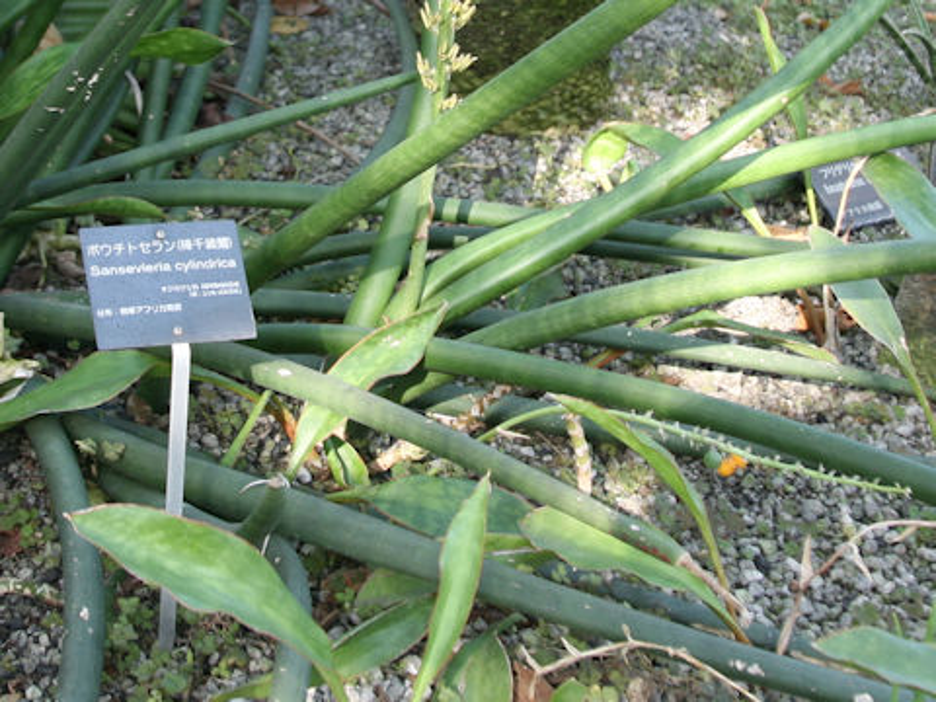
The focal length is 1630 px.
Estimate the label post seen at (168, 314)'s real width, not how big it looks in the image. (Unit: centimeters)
About 10.2 centimeters.
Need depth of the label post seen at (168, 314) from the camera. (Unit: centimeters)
About 105.7 centimeters.
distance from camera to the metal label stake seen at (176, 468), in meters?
About 1.047 meters.
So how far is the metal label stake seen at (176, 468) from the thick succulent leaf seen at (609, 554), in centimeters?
About 28.3 centimeters.
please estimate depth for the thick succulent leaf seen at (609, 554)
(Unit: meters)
About 1.041 meters.
